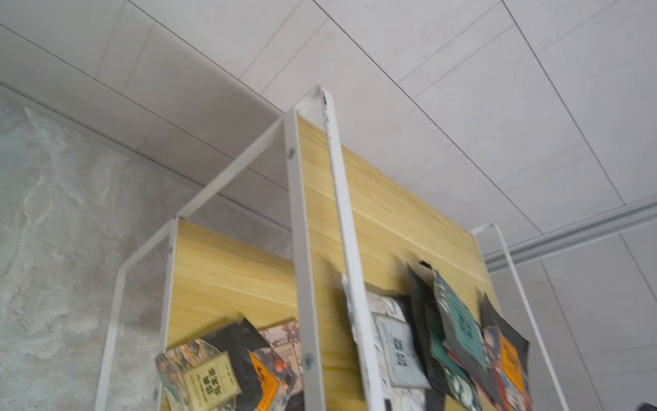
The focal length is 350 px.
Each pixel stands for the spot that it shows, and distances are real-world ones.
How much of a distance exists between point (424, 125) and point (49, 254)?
552mm

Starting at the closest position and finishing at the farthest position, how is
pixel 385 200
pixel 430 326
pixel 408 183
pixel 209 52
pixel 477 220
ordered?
pixel 430 326, pixel 385 200, pixel 209 52, pixel 408 183, pixel 477 220

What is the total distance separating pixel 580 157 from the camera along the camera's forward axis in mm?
660

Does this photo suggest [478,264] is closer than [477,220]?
Yes

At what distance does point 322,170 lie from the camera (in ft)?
0.79

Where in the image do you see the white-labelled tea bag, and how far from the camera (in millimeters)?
(397,353), 197 millimeters

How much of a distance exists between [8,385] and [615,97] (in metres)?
0.81

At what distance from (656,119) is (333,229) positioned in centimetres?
60.1

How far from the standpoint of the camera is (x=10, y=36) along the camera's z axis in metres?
0.40

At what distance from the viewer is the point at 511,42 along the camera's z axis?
0.51 metres

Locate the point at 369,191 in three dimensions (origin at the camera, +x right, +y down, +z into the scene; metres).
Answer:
(0.027, -0.008, 0.276)

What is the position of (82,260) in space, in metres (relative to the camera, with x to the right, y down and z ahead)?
(-0.307, 0.064, 0.381)

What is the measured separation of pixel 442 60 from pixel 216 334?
435 mm

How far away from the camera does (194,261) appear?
323 millimetres

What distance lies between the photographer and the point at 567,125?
610mm

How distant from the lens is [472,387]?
0.24 m

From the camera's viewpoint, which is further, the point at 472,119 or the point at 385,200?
the point at 472,119

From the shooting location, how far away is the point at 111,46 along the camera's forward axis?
439mm
